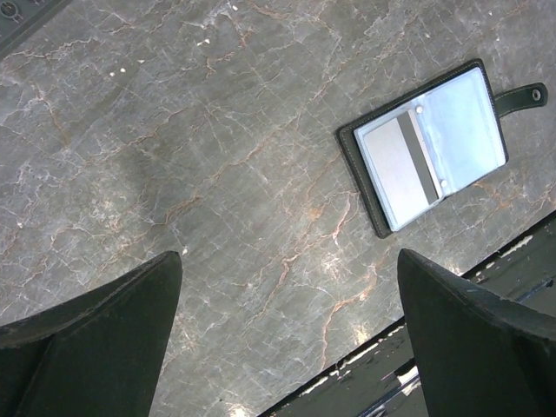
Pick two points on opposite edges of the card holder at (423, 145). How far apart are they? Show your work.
Physical span: about 17.9 cm
Edge pixels: (358, 185), (545, 87)
Apparent span = sqrt((545 - 358)^2 + (185 - 87)^2) = 211 px
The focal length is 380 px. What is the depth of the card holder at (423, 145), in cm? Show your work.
Depth = focal length * physical span / apparent span = 380 * 17.9 / 211 = 32.2 cm
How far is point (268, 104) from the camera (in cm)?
28.5
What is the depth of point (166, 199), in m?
0.271
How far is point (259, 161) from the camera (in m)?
0.289
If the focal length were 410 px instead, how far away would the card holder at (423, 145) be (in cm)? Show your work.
Depth = focal length * physical span / apparent span = 410 * 17.9 / 211 = 34.8 cm
